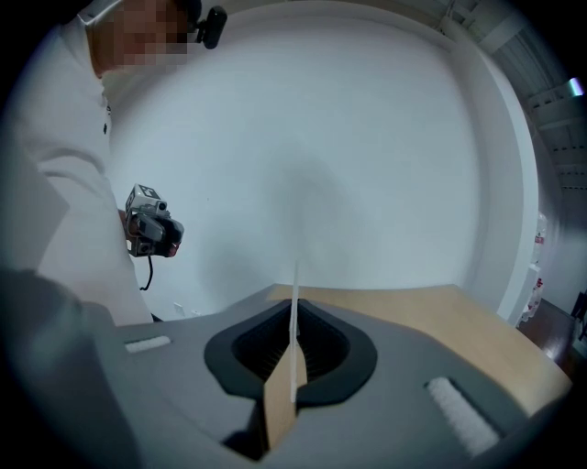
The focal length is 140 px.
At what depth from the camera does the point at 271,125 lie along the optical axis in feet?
1.660

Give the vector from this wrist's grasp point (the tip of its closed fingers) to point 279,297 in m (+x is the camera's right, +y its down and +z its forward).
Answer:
(-0.054, 0.203, 0.412)

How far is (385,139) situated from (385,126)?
0.065 m

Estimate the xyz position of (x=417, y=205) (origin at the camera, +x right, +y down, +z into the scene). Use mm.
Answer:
(523, -115, 469)

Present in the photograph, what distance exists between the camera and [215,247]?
0.628 m

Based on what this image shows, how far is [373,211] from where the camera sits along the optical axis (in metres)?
0.502

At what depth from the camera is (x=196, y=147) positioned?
0.572 meters

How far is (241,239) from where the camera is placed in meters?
0.599

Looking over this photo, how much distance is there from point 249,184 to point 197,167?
330mm

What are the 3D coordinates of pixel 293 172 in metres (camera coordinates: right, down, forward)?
(-0.006, -0.240, 0.525)

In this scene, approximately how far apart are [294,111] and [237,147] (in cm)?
30.2

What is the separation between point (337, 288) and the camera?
0.567 m

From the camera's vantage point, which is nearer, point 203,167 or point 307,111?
point 307,111

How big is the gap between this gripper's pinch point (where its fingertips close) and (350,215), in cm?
48.5

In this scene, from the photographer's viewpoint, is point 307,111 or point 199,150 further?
point 199,150

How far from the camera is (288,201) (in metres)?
0.545

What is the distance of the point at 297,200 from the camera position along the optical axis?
1.766 feet

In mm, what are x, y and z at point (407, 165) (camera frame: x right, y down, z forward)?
(473, -283, 450)

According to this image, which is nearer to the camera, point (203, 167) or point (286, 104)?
point (286, 104)

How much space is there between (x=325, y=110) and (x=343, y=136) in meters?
0.148

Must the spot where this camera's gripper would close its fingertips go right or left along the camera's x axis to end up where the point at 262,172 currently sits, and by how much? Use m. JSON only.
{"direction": "left", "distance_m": 0.126}

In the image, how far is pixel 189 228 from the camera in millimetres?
639

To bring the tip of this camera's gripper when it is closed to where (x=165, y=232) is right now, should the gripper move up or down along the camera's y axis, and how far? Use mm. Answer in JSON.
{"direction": "up", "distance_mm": 54}

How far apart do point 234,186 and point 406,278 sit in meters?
0.886

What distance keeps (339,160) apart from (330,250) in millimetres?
360
